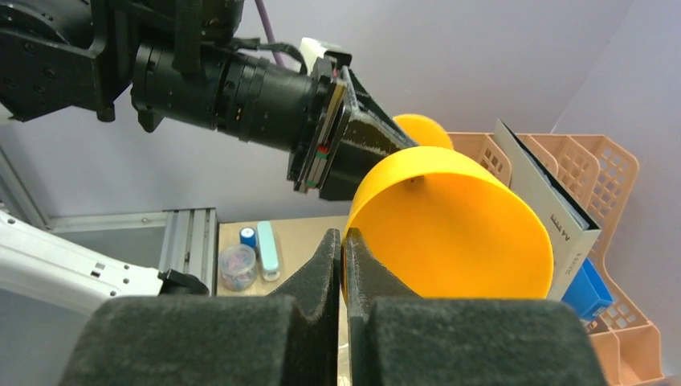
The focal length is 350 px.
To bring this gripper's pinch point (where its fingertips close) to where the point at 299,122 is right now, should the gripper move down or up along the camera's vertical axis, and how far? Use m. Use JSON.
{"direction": "up", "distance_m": 0.065}

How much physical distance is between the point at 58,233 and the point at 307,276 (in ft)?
2.401

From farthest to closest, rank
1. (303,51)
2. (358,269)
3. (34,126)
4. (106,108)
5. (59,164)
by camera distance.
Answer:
(59,164)
(34,126)
(303,51)
(106,108)
(358,269)

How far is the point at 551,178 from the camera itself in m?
0.415

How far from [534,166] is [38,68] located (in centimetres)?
47.5

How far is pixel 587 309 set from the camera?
1.587ft

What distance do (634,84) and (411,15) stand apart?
1.369 feet

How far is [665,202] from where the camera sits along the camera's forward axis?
0.568 meters

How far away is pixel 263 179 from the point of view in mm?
694

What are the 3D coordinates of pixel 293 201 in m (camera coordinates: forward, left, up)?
(0.750, 0.115, -0.006)

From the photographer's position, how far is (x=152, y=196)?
2.180ft

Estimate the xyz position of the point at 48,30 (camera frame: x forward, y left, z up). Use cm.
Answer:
(18.0, 15.6, 8.8)

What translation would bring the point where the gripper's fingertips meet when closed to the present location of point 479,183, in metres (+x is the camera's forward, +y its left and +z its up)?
(0.010, -0.063, 0.022)

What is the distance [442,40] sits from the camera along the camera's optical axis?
0.583 m

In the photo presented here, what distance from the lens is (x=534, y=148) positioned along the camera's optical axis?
0.544 metres

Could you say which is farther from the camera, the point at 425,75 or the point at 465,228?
the point at 425,75

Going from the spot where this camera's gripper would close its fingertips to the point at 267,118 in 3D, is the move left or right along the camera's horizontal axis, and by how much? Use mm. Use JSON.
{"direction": "left", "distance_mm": 50}

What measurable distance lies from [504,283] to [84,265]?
395mm

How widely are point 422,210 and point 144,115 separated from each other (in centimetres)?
18.8

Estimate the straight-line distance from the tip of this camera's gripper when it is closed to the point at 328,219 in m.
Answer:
0.593

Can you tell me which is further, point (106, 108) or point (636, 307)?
point (636, 307)

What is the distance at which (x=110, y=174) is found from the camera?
614 mm

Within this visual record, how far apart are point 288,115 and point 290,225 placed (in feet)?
1.655

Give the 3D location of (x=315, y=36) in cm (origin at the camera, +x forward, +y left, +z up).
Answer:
(53.4, 4.9, 24.9)

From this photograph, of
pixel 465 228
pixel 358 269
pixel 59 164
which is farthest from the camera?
pixel 59 164

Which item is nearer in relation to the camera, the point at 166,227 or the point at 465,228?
the point at 465,228

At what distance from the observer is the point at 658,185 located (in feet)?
1.888
